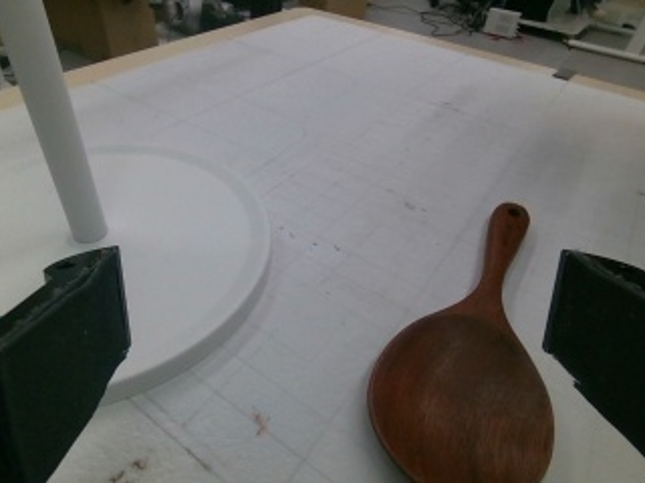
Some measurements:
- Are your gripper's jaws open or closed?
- Open
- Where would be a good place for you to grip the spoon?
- Around its narrow handle
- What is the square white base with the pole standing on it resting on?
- The white base is round, not square, and it rests on the white table surface.
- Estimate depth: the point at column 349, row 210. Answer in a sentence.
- The distance from the camera to the point at column 349, row 210 is 30.3 cm.
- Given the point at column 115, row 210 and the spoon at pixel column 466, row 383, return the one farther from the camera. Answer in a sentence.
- In this photo, of the point at column 115, row 210 and the spoon at pixel column 466, row 383, the more distant one is the point at column 115, row 210.
